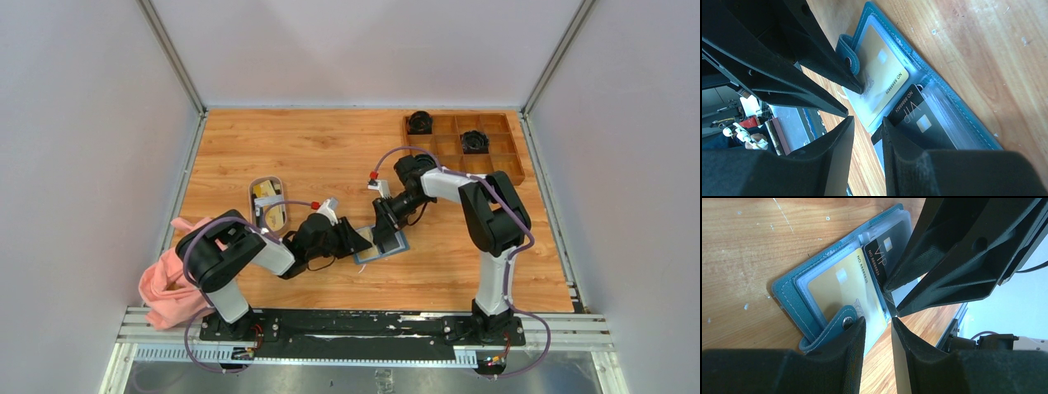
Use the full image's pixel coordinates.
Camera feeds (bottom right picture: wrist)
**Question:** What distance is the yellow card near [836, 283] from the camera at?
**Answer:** About 124 millimetres

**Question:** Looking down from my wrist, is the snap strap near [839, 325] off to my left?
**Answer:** Yes

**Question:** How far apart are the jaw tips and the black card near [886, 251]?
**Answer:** About 61 millimetres

